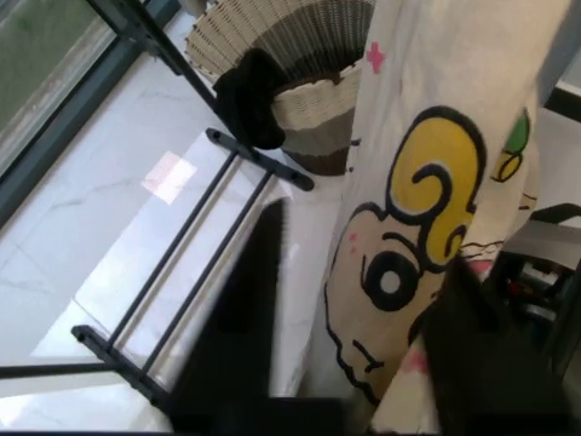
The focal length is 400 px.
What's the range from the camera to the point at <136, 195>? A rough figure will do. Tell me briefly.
Close to 131 centimetres.
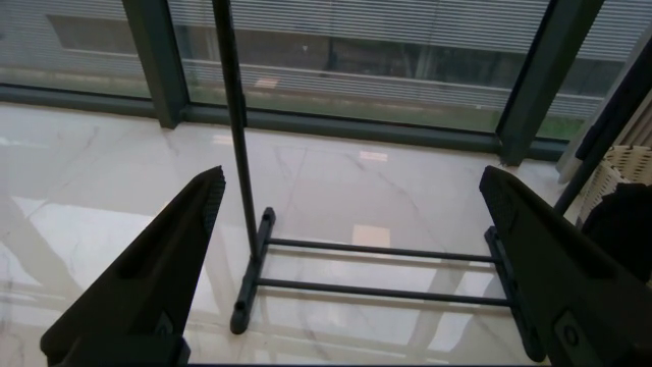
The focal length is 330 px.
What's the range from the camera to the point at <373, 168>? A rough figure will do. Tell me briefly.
Close to 131 centimetres.
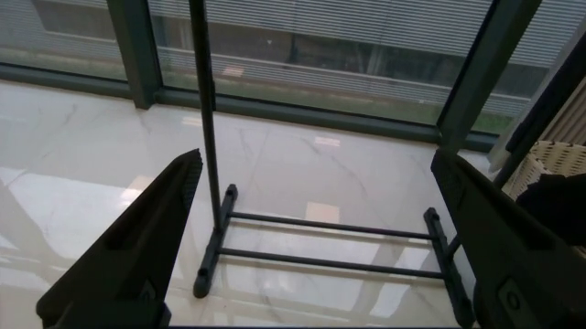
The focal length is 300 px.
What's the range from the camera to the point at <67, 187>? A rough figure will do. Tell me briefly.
Close to 100 centimetres.
